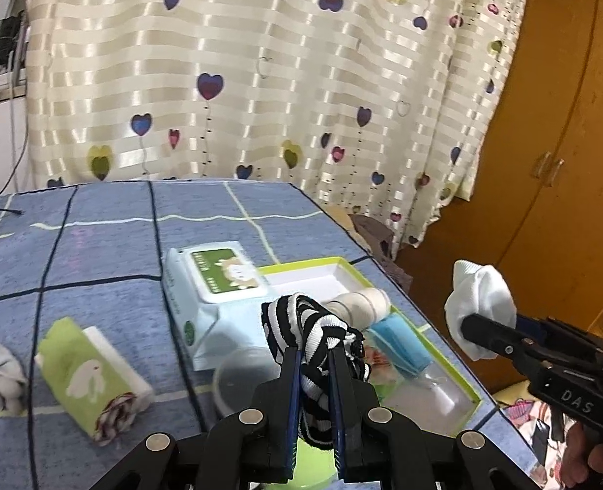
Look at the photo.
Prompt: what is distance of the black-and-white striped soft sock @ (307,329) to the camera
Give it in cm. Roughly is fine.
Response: I'd say 12cm.

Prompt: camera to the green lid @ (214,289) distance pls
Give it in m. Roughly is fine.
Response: Estimated at 0.26m.

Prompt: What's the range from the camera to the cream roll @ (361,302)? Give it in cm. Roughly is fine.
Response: Maybe 33cm.

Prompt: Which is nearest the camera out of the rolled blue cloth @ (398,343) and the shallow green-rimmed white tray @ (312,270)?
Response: The rolled blue cloth, by the look of it.

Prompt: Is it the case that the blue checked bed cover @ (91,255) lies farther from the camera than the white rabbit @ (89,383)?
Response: yep

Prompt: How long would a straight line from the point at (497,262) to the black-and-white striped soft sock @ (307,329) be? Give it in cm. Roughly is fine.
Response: 102cm

